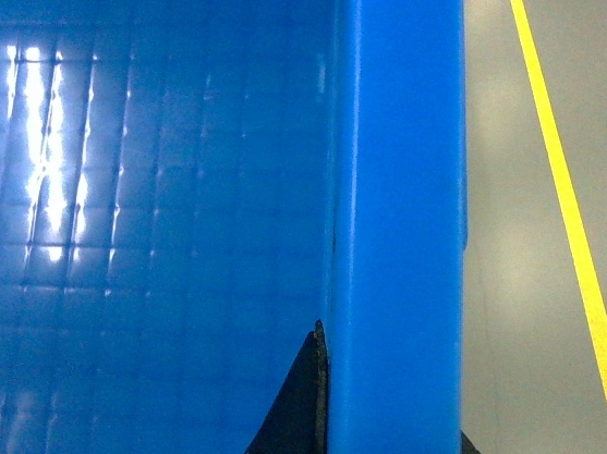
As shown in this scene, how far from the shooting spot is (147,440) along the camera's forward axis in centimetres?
20.6

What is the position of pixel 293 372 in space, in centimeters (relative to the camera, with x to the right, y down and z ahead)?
(-0.2, 2.5, 7.4)

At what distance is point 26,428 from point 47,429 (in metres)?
0.010

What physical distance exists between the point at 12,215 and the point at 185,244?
3.79 inches

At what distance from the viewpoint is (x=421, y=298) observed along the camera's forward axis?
61 millimetres

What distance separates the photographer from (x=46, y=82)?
236 mm

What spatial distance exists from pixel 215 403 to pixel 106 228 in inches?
4.10

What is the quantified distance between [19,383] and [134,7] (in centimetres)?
20.8

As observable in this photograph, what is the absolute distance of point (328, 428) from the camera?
0.063 m

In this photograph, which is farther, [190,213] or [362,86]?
[190,213]

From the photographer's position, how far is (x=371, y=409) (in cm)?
6.0

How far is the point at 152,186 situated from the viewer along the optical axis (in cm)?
22.5

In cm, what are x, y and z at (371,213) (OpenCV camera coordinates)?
(1.0, -0.2, 6.3)

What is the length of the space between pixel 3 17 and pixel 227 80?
0.447 ft

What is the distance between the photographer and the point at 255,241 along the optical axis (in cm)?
21.9

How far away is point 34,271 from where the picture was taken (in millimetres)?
222

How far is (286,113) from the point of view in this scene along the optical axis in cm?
22.9

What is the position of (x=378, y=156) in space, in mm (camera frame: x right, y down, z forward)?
(11, -10, 64)

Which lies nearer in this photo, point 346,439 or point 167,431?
point 346,439

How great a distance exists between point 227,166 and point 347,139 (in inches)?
6.51

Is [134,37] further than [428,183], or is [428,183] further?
[134,37]
